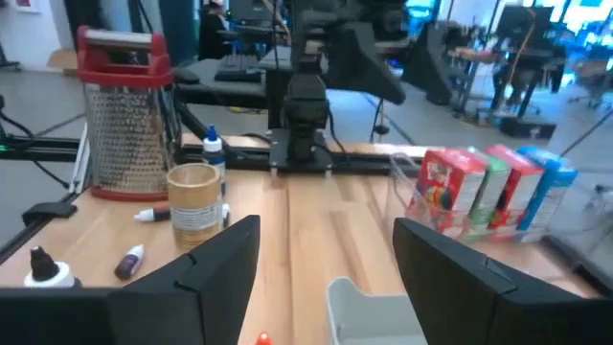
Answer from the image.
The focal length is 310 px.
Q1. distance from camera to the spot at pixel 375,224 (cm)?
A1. 48.7 centimeters

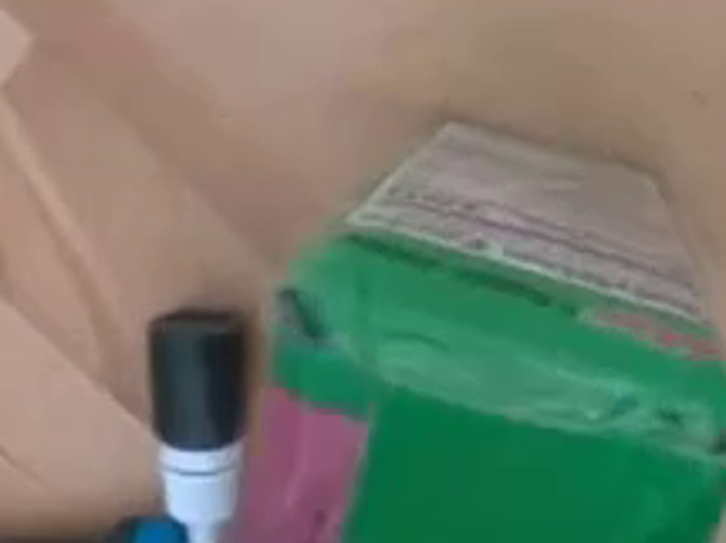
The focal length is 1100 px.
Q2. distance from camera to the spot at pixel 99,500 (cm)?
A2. 23.4 centimeters

